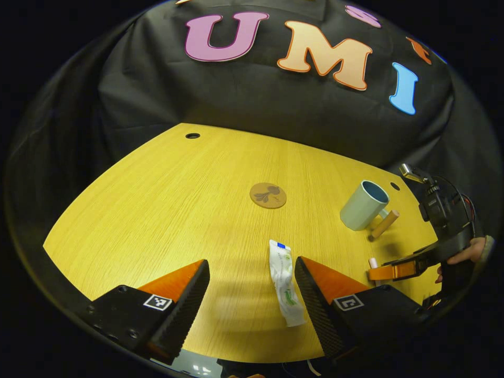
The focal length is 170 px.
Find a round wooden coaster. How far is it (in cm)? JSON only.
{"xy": [266, 193], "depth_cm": 37.4}
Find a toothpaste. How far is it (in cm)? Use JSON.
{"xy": [292, 310], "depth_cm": 16.7}
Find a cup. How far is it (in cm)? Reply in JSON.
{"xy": [369, 200], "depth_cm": 25.4}
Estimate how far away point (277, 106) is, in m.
0.555
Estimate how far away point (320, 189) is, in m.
0.423
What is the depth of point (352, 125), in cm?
55.7
